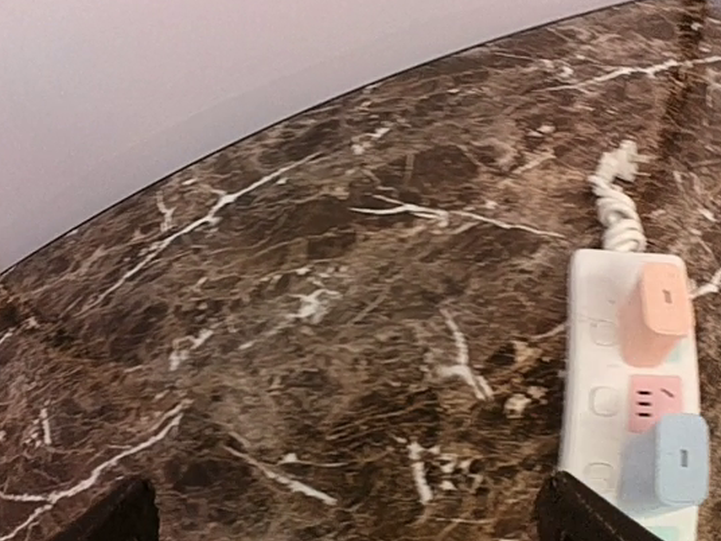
> How much distance separates the camera from the spot at (x=467, y=199)? Roughly is fine.
Looks like 0.36 metres.
> How far is the spot at (x=217, y=346) from me, looking through this camera? Roughly is fine.
Its depth is about 0.33 metres.
> How much distance separates the camera from the spot at (x=600, y=240)? Roughly is fine.
The camera is 0.31 metres from the spot at (x=600, y=240).
> Calculate the distance from the spot at (x=7, y=419) to the spot at (x=155, y=462). Roughly is fine.
0.20 metres or so.
